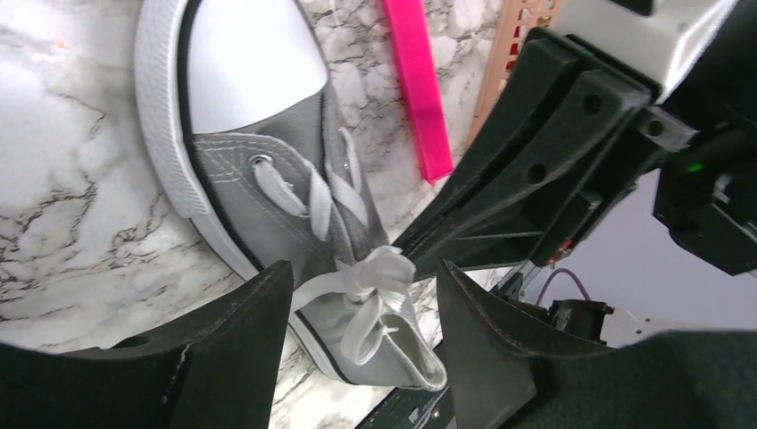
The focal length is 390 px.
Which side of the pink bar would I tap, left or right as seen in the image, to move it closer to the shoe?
Right.

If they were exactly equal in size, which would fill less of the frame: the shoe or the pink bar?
The pink bar.

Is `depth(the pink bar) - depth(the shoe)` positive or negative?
Positive.

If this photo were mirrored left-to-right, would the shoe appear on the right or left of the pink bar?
Right.

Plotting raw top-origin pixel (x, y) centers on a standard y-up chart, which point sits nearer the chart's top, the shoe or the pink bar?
The shoe.

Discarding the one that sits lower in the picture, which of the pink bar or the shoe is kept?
The pink bar.

